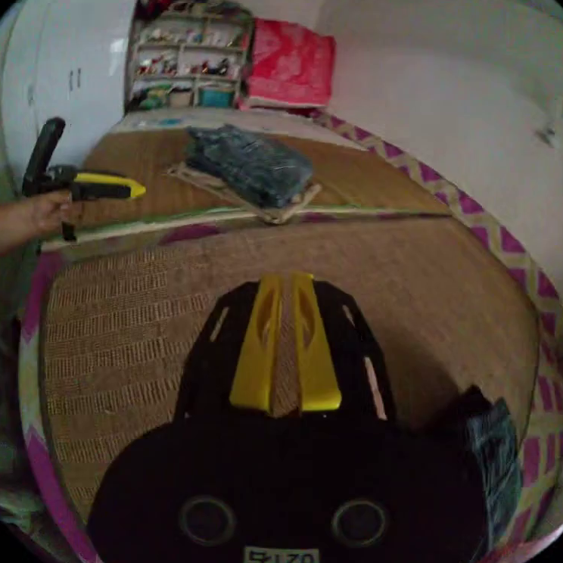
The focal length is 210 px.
Q1. What is the distance between the camera and the point at (287, 85)? Answer in a sentence.
A1. I'd say 2.33 meters.

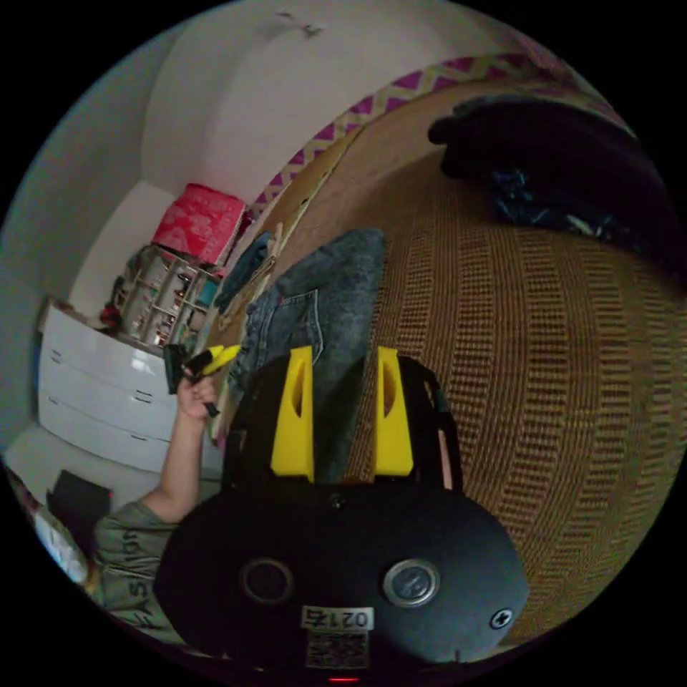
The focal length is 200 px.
Q2. What is the distance between the camera and the point at (497, 227)? Answer in a sentence.
A2. I'd say 0.23 meters.

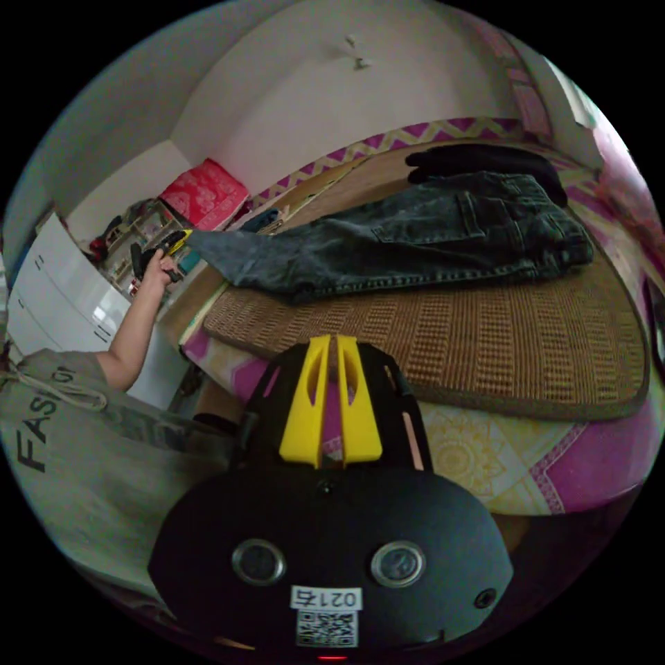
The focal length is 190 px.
Q3. What is the distance between the camera and the point at (402, 176)? Answer in a sentence.
A3. I'd say 1.00 meters.

